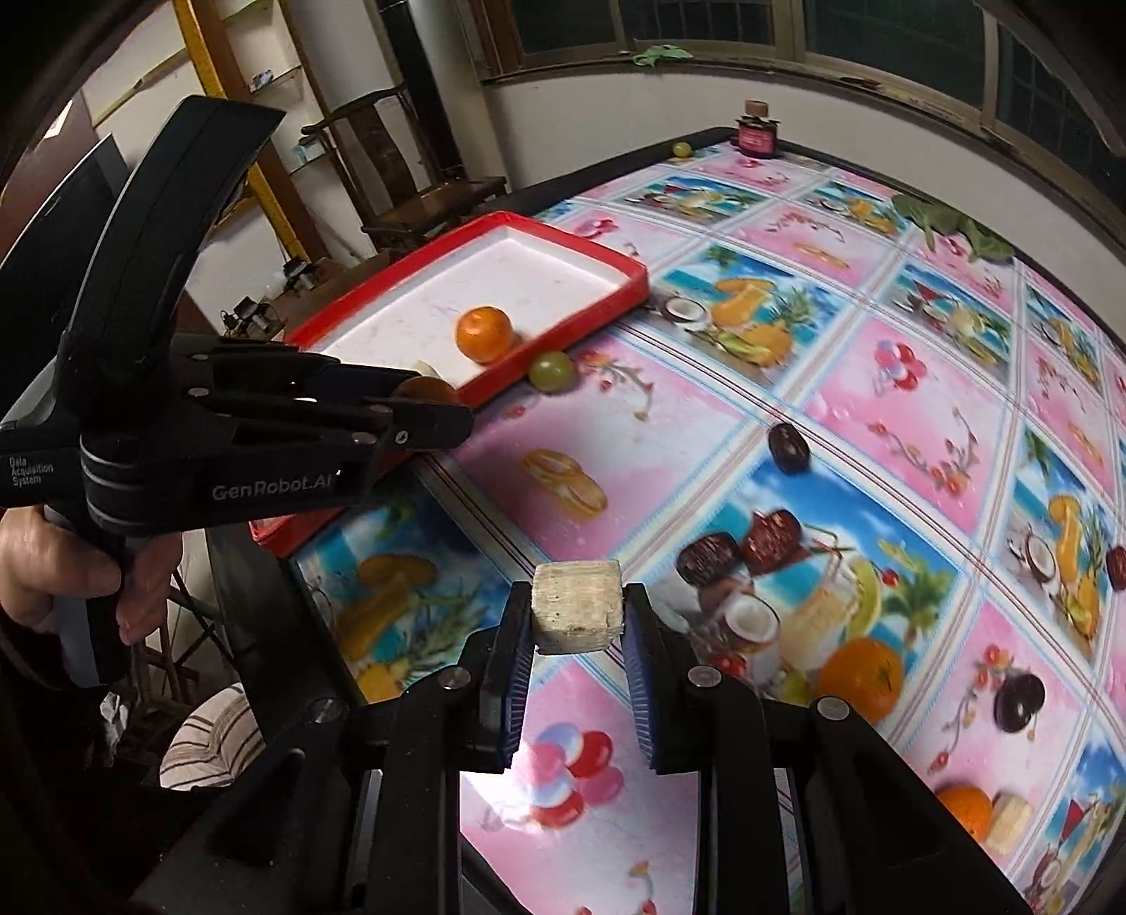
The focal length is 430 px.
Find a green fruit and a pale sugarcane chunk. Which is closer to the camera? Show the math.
Green fruit: at (553, 373), depth ≈ 24.0 cm
Pale sugarcane chunk: at (576, 598), depth ≈ 11.1 cm
Comparison: 11.1 < 24.0
Answer: pale sugarcane chunk
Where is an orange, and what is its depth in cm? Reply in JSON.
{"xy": [862, 671], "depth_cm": 14.1}
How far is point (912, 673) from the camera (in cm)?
13.5
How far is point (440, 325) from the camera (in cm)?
30.6
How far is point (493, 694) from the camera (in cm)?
7.5
